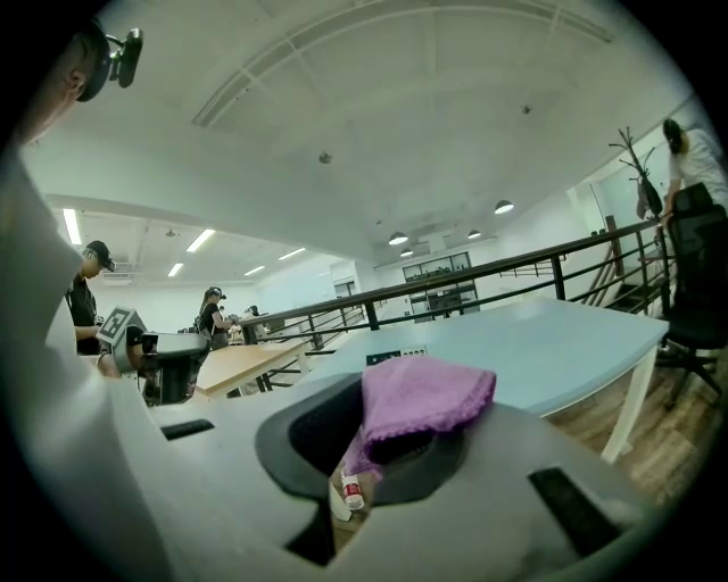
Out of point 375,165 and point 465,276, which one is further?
point 375,165

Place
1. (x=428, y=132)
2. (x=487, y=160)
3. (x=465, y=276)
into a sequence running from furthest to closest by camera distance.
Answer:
1. (x=487, y=160)
2. (x=428, y=132)
3. (x=465, y=276)

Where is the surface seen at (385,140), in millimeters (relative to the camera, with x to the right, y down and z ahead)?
(348, -2553, 2442)

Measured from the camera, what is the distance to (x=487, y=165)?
119.53 inches

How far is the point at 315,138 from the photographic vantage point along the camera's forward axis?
2.145m

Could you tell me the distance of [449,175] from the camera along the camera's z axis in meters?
3.452

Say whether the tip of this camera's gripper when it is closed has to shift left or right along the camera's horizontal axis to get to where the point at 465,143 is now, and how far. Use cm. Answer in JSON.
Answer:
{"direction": "right", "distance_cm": 200.3}

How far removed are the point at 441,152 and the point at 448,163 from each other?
390 mm

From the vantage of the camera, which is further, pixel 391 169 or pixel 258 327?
pixel 391 169

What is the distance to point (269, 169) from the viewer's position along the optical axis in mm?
2238

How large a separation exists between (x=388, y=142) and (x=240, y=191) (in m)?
2.527

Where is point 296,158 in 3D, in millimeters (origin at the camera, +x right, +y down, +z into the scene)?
(-1179, -2212, 2434)

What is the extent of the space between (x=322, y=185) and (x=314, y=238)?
114.9 cm

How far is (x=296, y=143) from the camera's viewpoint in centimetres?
214.8

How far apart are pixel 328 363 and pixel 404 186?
4.260 m

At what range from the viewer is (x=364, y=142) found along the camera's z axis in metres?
2.427

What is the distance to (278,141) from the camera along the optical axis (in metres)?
1.993

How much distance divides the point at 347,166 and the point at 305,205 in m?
1.107

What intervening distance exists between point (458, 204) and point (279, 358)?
582.9cm

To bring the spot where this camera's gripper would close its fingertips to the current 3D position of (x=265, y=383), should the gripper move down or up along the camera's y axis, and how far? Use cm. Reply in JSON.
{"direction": "down", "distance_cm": 106.7}

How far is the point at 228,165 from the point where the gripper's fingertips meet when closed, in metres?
2.844

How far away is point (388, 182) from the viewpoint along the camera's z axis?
354.1 centimetres

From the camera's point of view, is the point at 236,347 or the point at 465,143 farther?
the point at 465,143

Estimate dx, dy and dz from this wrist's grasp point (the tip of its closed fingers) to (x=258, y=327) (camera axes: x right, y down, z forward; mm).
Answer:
(-1242, 428, 1702)

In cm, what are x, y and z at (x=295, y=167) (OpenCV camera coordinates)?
(-126.1, -216.4, 261.8)

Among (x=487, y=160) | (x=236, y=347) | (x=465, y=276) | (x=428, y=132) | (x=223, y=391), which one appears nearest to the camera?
(x=223, y=391)

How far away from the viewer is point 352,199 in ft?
12.772
